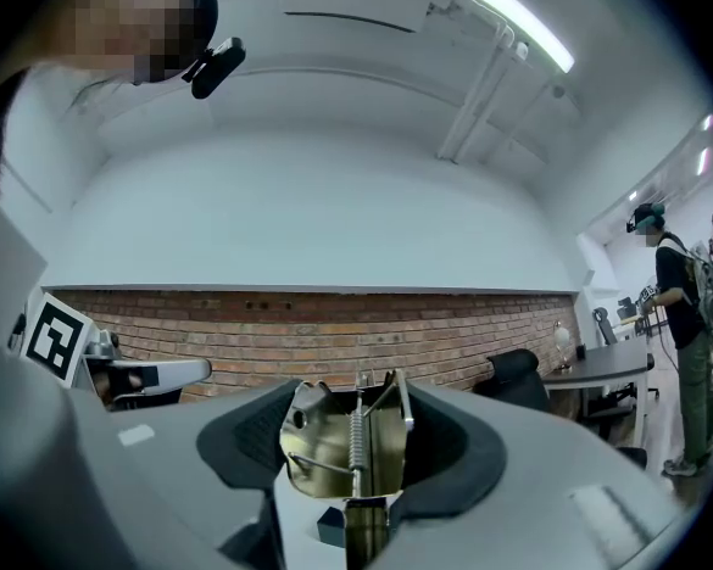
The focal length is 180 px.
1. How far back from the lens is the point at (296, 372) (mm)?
about 755mm
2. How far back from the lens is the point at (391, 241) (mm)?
about 971mm
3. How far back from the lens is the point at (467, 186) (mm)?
about 1428mm
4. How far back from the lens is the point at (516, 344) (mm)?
about 1067mm
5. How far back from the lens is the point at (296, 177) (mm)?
about 1040mm
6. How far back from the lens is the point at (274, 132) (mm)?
about 1226mm
